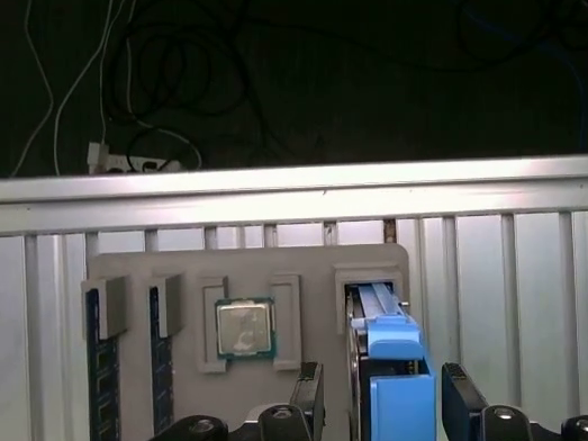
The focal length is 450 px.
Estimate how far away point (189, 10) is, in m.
1.135
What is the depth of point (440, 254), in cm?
30.0
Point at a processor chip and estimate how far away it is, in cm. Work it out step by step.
Position in the image: (245, 336)
Opposite edges: (244, 300), (246, 357)
Apparent size = √((246 - 244)² + (357 - 300)²) = 57 px
True size ≈ 3.6 cm
Depth = focal length · true size / apparent size = 450 · 3.6 / 57 = 28.4 cm
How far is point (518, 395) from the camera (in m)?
0.299
